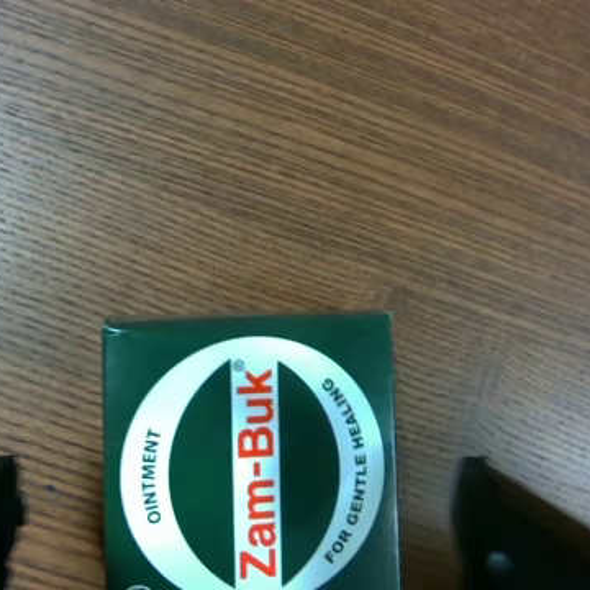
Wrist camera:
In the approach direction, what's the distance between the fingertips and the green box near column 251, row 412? ~1.7 cm
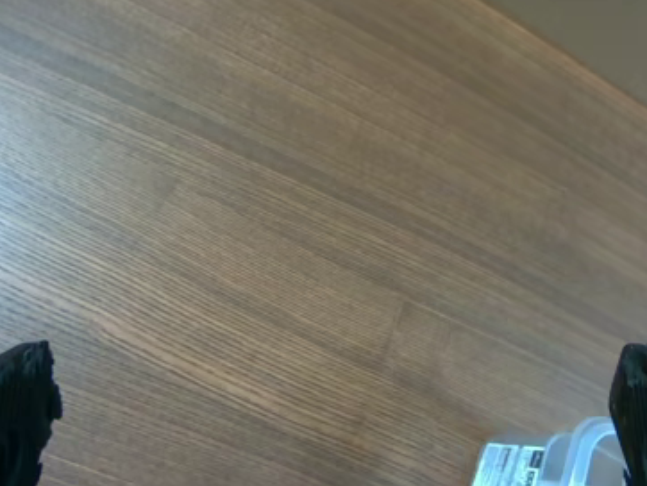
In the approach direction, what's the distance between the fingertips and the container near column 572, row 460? ~11.7 cm
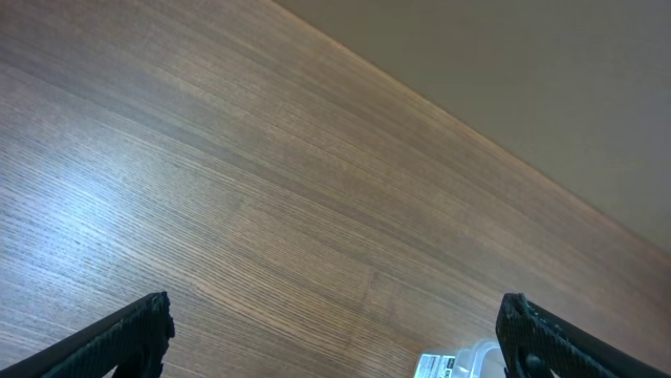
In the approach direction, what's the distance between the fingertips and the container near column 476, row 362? ~11.5 cm
